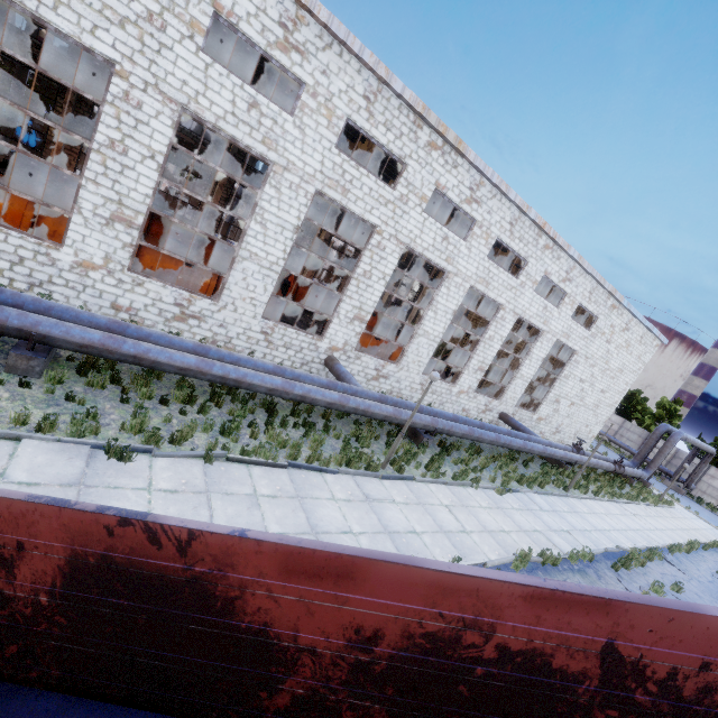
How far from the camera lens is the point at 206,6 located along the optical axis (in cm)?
962

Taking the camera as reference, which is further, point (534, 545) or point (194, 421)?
point (534, 545)

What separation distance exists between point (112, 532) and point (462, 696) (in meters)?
2.20

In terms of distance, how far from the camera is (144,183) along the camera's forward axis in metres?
10.6

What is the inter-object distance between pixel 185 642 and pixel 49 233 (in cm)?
1517

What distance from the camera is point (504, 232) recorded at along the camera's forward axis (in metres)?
17.4

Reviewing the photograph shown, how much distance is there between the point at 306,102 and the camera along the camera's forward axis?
37.9 ft

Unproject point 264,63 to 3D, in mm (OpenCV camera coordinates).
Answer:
(-4157, -12963, 15742)

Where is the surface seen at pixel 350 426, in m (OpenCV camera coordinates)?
(-0.30, 2.46, 13.01)

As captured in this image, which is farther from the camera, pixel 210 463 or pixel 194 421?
pixel 194 421

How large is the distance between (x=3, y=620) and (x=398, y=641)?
8.08 feet

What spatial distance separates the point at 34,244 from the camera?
10078mm

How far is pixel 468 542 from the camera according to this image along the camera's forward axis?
9.62 m

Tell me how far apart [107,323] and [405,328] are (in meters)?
33.4

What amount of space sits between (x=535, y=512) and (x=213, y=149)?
98.0 ft

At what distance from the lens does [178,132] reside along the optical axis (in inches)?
945

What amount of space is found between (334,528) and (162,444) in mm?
4019

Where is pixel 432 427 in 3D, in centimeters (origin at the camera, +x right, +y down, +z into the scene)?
(288, 270, 1406)

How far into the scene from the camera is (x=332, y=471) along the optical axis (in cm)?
954

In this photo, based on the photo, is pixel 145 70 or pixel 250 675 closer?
pixel 250 675

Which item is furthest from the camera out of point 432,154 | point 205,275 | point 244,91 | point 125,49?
point 205,275

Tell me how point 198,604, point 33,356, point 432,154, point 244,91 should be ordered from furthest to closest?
1. point 432,154
2. point 244,91
3. point 33,356
4. point 198,604

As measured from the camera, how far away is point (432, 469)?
1292cm
